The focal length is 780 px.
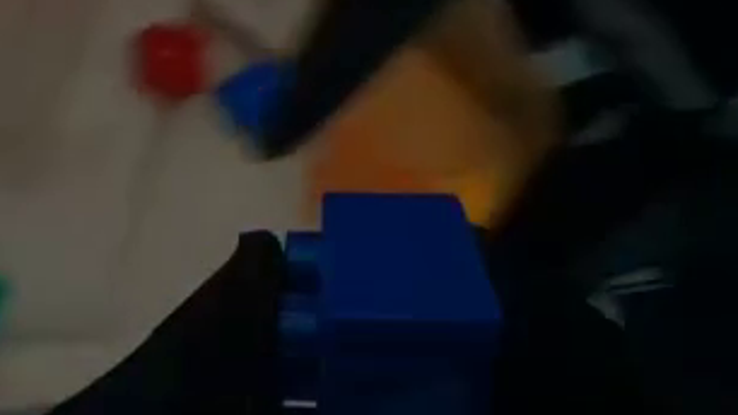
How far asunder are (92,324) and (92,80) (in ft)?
0.38

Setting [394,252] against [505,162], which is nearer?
[394,252]

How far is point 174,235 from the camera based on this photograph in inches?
15.15

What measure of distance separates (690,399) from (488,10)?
21.18 inches

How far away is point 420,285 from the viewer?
0.09 meters

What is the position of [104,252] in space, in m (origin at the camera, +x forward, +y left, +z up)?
(0.352, 0.121, -0.021)

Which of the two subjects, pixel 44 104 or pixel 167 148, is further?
pixel 167 148

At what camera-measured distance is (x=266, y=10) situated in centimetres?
45.3

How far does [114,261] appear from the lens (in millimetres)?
355

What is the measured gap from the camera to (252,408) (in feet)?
0.23

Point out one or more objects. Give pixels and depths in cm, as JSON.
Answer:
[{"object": "small blue brick", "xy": [399, 358], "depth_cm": 8.2}]

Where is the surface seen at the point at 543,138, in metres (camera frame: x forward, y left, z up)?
(0.618, -0.135, 0.054)

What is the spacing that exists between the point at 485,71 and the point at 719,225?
0.47m

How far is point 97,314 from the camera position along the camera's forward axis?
343mm

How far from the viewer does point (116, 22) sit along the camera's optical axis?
0.38 metres

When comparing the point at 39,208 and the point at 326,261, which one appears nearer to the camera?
the point at 326,261

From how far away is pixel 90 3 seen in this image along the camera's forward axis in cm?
37.2

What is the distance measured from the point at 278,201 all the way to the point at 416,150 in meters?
0.14
